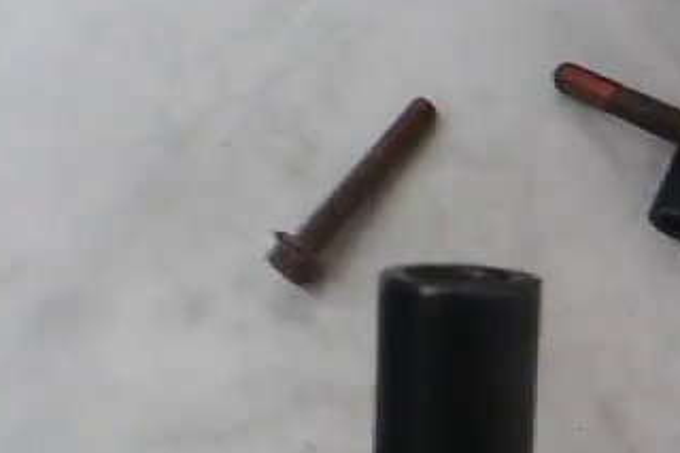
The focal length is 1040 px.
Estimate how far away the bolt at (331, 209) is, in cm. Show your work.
True size ≈ 7.5 cm
Edges: (283, 275), (410, 103)
Size in pixels = √((410 − 283)² + (275 − 103)²) = 214 px
Distance = focal length × true size ÷ size in pixels = 1040 × 7.5 ÷ 214 = 36.4 cm
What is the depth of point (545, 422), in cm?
31.5
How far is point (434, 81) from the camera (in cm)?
37.2
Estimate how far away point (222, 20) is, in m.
0.406
